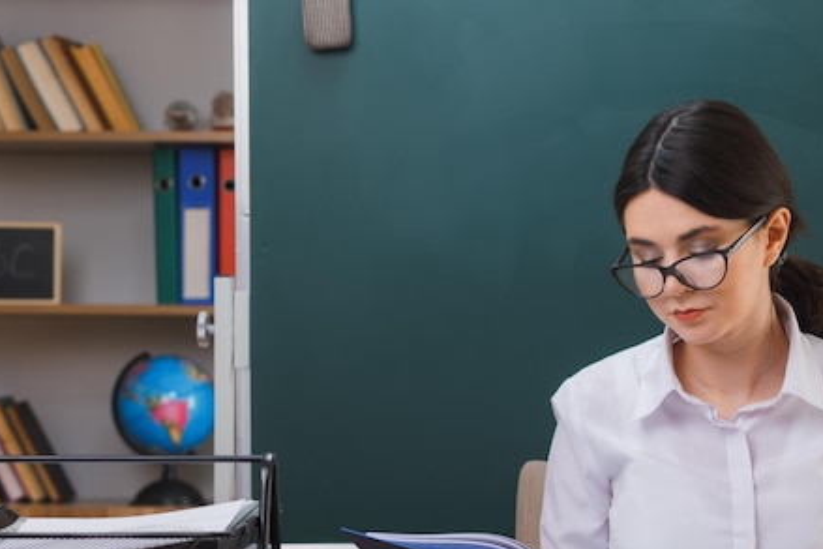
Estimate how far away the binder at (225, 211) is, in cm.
410.9
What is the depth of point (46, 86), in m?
4.168
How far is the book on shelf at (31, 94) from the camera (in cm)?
417.2
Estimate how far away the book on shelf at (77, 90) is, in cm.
420.3
